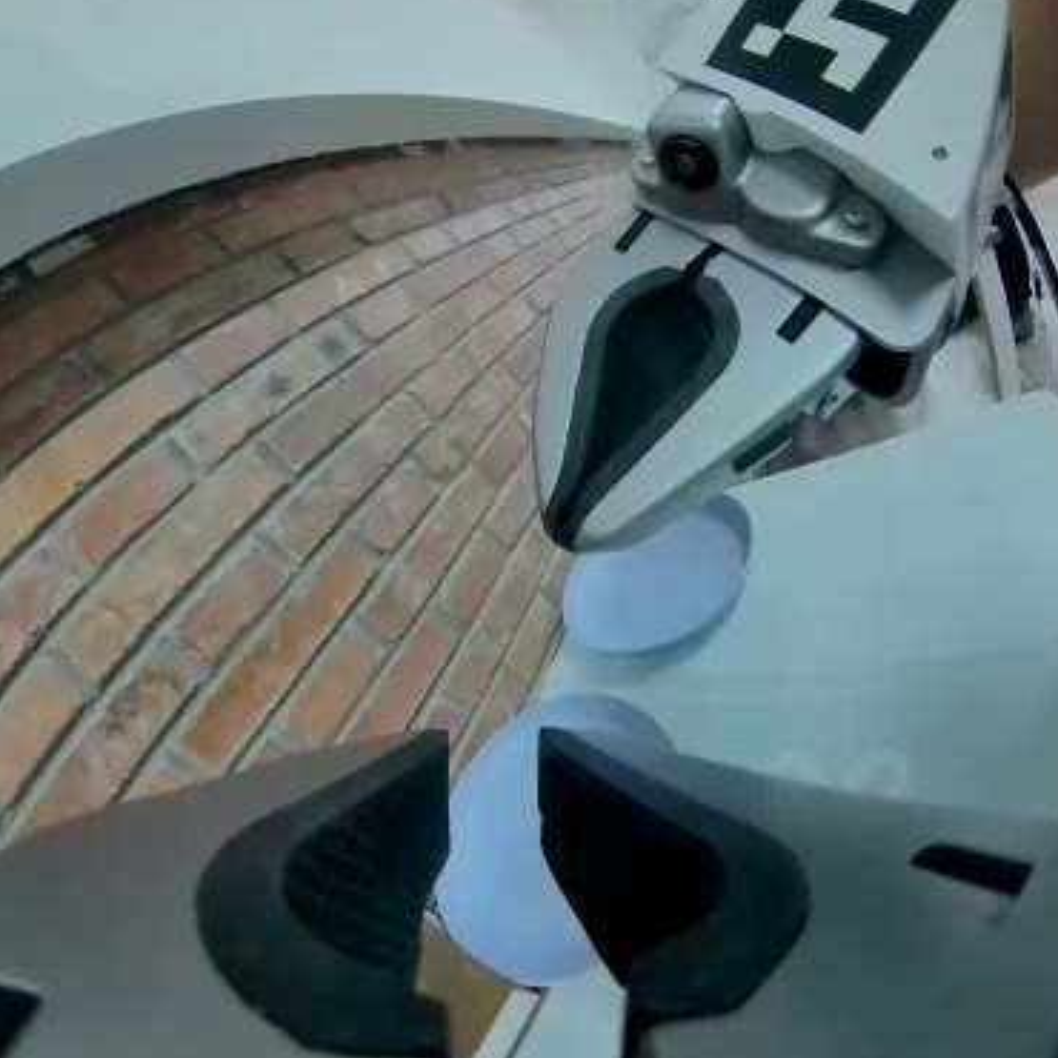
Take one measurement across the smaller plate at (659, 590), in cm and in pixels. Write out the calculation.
Actual size ≈ 24.0 cm
Opposite edges: (567, 629), (748, 550)
Apparent size = √((748 - 567)² + (629 - 550)²) = 197 px
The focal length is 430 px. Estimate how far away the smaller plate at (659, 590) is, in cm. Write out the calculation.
Depth = focal length · actual size / apparent size = 430 · 24.0 / 197 = 52.4 cm
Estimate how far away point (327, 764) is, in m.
0.076
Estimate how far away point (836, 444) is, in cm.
145.5
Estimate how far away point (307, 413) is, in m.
0.432
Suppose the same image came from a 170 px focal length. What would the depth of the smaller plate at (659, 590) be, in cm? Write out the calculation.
Depth = focal length · actual size / apparent size = 170 · 24.0 / 197 = 20.7 cm
